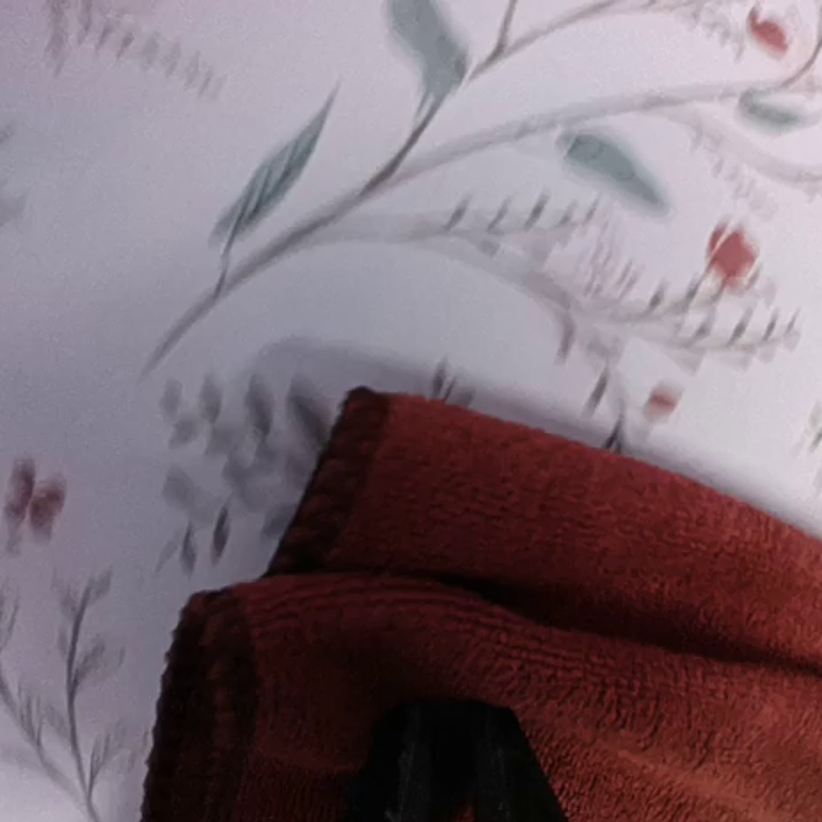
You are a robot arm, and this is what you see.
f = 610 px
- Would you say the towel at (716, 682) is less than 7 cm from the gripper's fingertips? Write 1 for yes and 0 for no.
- 1
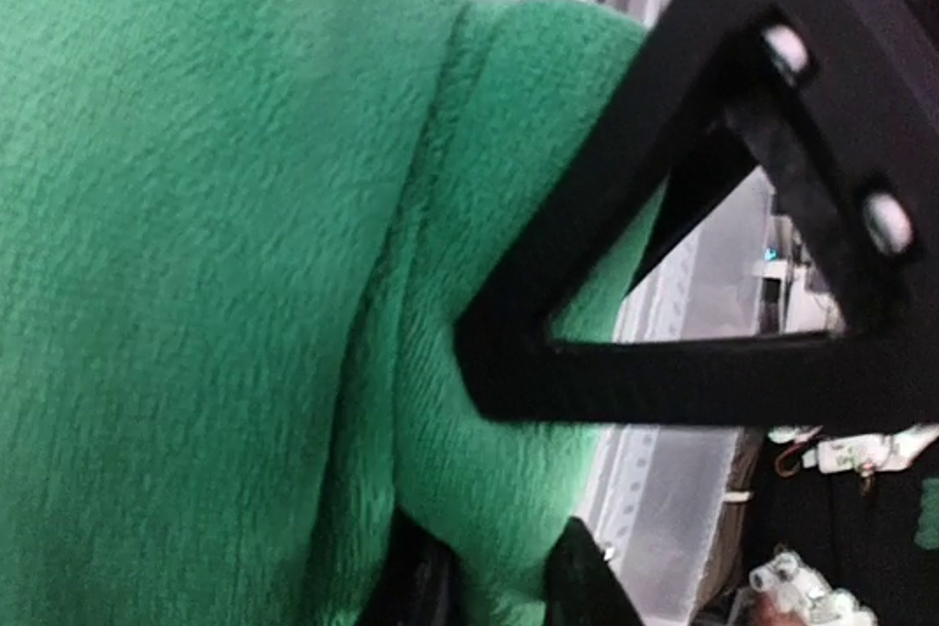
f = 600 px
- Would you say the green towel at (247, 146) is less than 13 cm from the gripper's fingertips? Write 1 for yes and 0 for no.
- 1
